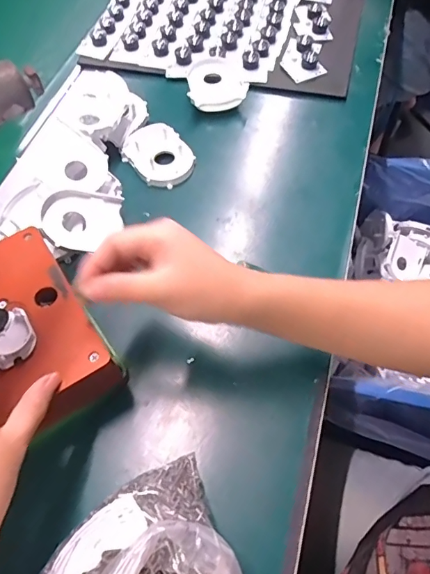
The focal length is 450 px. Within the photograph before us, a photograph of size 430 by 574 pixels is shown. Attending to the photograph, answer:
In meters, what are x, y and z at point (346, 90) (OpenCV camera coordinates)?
(0.162, -0.242, 0.552)

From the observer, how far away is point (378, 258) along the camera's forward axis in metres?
0.748

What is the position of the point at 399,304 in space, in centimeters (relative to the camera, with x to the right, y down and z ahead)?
(13.5, 1.3, 32.8)

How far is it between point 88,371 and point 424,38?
0.896 m

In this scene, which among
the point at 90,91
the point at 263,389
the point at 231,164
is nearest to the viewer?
the point at 263,389

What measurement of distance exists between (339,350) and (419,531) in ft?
0.423

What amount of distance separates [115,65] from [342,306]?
18.43 inches

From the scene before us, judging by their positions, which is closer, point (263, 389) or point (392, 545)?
point (392, 545)

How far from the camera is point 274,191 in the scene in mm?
484

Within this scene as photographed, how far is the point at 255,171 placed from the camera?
0.506m

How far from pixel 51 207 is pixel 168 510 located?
29.2 cm

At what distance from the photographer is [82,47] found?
610 mm

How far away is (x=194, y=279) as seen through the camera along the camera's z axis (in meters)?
0.290

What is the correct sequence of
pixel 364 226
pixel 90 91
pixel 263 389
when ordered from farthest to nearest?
1. pixel 364 226
2. pixel 90 91
3. pixel 263 389

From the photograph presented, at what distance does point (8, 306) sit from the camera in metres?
0.342

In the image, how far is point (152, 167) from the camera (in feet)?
1.616

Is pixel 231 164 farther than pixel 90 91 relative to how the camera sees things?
No

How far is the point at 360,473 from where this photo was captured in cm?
51.4

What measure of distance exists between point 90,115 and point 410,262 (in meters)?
0.558

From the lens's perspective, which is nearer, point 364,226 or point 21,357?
point 21,357

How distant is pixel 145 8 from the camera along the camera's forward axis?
62.9cm

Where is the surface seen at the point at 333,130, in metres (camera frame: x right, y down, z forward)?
(0.140, -0.185, 0.531)

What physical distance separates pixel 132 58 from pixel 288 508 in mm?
566
